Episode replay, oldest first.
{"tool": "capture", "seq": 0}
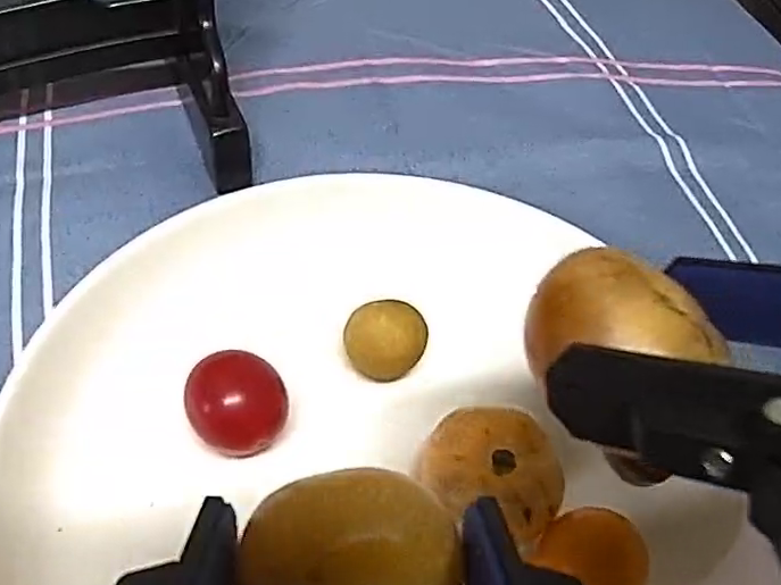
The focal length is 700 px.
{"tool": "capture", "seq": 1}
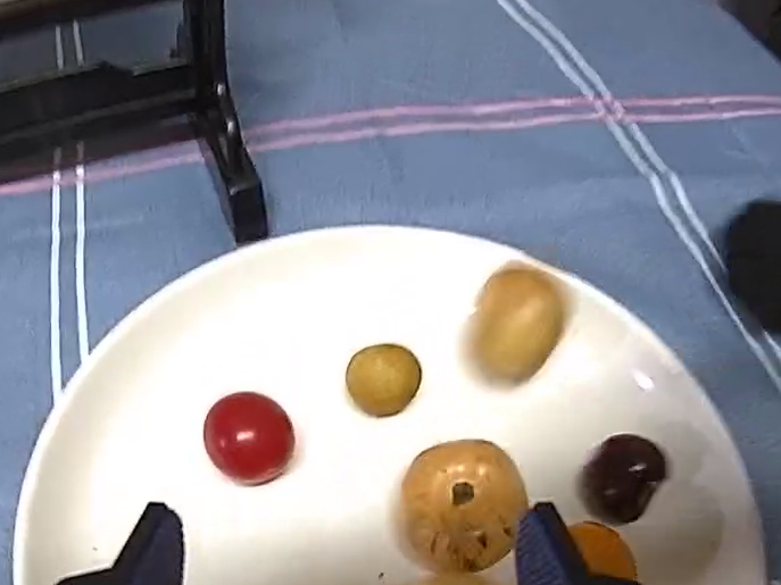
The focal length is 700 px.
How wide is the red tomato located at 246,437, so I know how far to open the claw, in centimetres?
3.0 cm

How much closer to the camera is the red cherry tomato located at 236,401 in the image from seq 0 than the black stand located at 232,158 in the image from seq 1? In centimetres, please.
11.8 cm

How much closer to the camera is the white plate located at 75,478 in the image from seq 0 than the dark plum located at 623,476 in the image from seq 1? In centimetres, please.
3.7 cm

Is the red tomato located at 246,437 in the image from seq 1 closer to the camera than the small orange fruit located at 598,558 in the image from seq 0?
No

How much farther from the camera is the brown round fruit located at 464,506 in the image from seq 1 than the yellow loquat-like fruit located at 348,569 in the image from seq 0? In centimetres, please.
10.9 cm

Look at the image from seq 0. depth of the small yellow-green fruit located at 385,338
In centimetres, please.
22.8 cm

